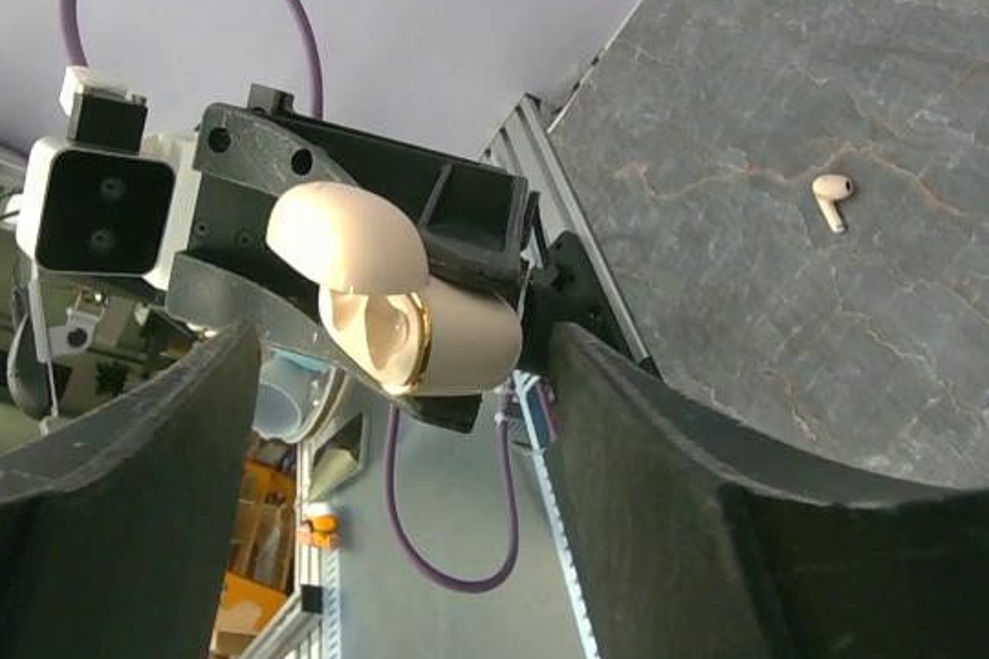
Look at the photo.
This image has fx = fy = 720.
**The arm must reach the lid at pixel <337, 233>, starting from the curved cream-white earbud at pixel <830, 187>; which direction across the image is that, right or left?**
left

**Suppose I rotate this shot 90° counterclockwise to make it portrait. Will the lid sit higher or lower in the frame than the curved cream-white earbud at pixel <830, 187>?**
lower

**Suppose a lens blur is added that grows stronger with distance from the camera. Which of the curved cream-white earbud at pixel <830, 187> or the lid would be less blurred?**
the lid

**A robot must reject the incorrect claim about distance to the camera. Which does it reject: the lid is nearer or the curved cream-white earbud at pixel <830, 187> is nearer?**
the curved cream-white earbud is nearer

